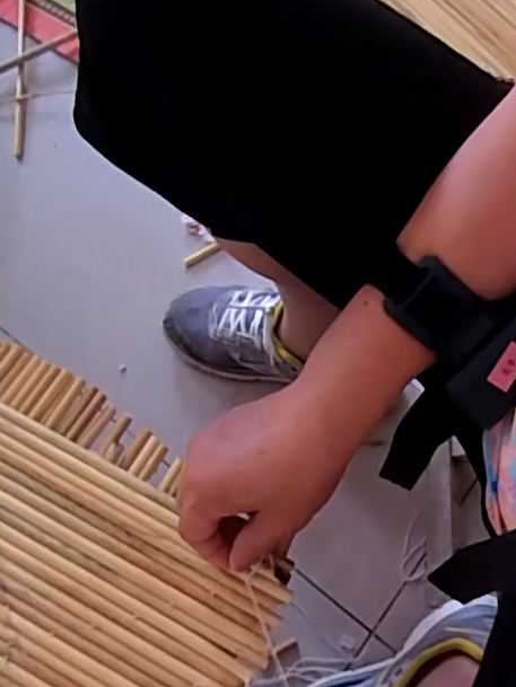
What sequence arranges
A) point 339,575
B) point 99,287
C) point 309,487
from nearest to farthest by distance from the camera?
point 309,487, point 339,575, point 99,287

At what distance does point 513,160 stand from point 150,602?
0.318 m

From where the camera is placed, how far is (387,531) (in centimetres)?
66.1

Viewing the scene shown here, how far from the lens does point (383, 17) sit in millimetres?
378

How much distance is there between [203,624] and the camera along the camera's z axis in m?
0.409

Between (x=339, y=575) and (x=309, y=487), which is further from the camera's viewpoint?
(x=339, y=575)

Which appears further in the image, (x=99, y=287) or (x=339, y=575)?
(x=99, y=287)

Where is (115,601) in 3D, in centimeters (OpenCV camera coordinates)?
(-8.2, 15.3, 41.9)

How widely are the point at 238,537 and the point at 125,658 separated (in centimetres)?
10.1

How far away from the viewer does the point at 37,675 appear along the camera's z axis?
40.8cm

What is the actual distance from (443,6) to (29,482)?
2.185 ft

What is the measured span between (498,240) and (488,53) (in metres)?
0.513

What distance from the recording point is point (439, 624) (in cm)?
56.2

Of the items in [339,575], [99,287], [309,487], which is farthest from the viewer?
[99,287]

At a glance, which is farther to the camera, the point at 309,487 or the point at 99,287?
the point at 99,287

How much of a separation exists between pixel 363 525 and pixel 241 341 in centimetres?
21.5

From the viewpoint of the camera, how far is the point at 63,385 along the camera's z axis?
1.586 feet

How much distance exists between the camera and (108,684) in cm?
40.3

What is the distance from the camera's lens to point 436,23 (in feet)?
2.465

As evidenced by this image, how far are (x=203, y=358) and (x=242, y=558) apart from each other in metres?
0.344

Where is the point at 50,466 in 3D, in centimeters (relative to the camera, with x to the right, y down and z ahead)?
(-12.9, 7.8, 45.3)

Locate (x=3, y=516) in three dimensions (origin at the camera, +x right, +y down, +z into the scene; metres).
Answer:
(-0.154, 0.107, 0.443)

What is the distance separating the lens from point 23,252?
2.627 feet
